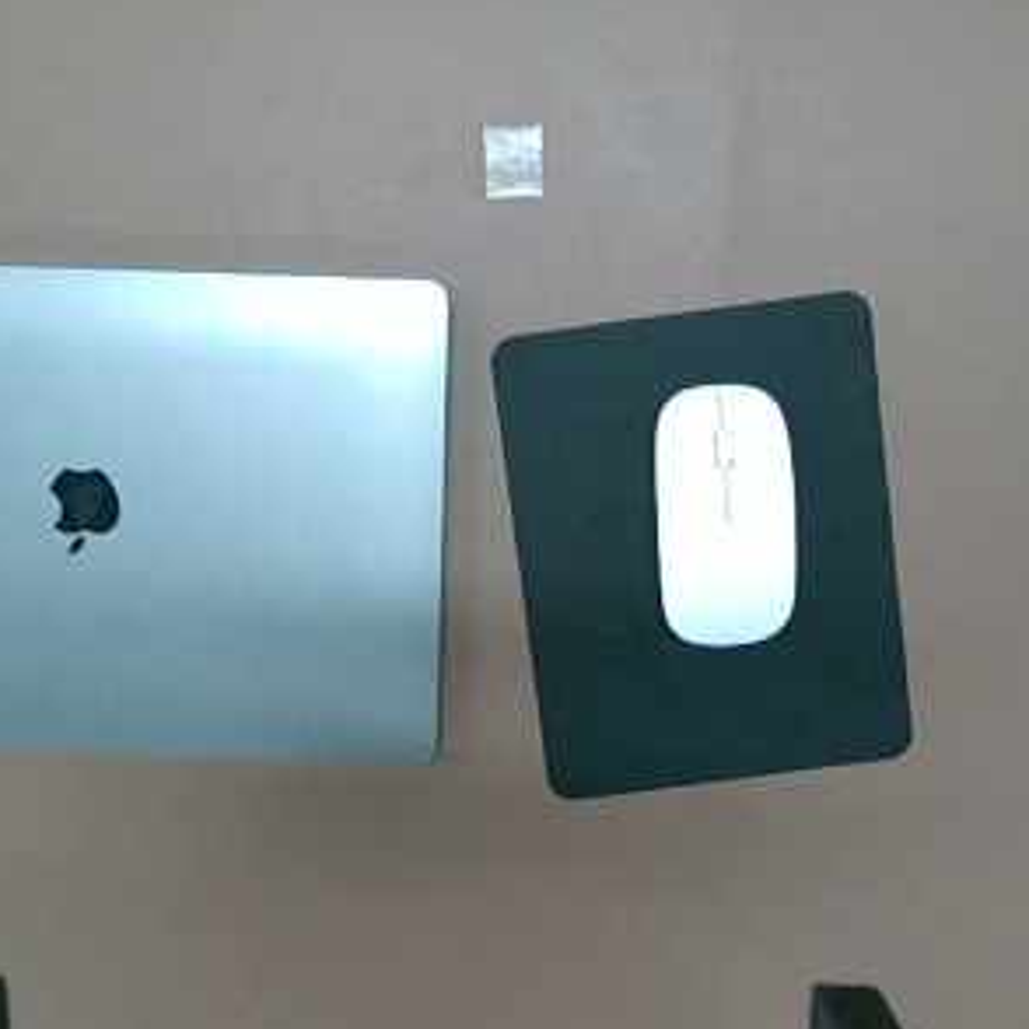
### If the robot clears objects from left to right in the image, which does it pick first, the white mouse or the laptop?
the laptop

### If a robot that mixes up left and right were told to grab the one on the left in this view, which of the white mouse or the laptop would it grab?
the white mouse

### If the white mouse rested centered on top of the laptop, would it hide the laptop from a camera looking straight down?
no

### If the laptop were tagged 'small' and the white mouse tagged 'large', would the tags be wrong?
yes

